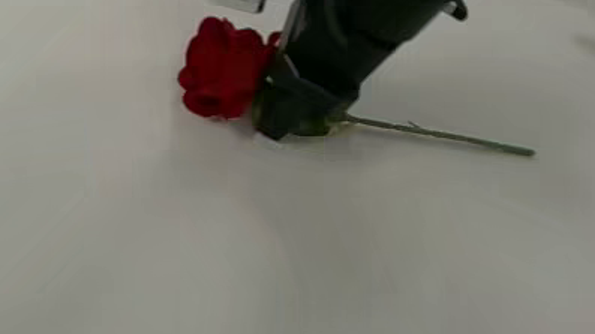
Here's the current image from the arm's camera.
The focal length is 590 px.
Would the bloom at pixel x=225, y=66 make it through a 0.1 m-wide passage? (Y/N)

Y

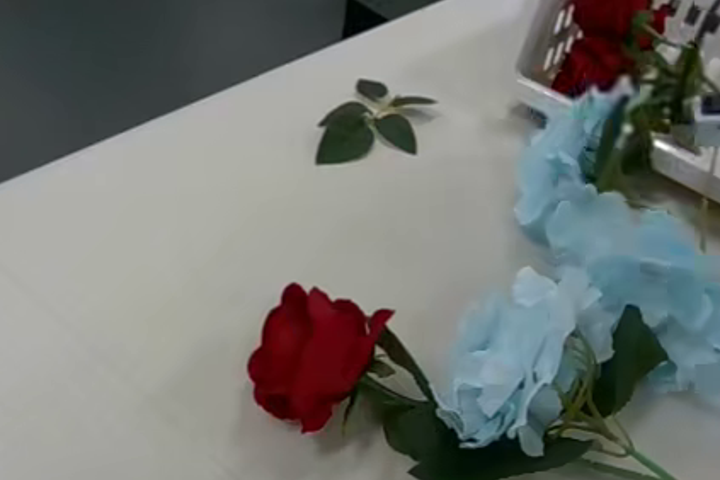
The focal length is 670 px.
Would the red flower at pixel x=314, y=354 make it through a 0.036 m-wide passage? (Y/N)

N

